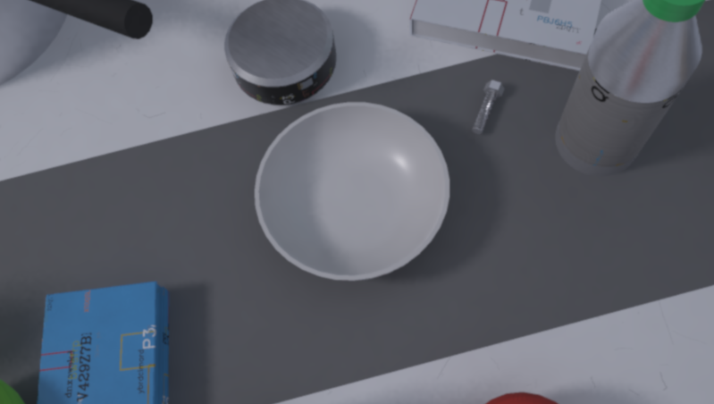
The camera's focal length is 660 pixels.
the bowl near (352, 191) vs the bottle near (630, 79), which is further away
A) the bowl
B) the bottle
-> A) the bowl
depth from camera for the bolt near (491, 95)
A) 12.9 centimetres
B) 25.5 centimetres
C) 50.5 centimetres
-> C) 50.5 centimetres
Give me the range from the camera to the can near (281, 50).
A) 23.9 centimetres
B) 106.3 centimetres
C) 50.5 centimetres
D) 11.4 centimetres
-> C) 50.5 centimetres
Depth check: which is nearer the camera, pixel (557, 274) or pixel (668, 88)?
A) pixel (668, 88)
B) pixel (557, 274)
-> A) pixel (668, 88)
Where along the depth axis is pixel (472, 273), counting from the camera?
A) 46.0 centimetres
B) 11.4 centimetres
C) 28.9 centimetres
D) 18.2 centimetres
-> A) 46.0 centimetres
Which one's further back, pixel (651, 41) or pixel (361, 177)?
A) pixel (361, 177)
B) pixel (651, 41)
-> A) pixel (361, 177)
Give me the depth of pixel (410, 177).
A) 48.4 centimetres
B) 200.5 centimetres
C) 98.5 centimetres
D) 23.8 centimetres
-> A) 48.4 centimetres
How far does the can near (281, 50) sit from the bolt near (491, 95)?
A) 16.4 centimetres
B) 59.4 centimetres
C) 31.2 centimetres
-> A) 16.4 centimetres
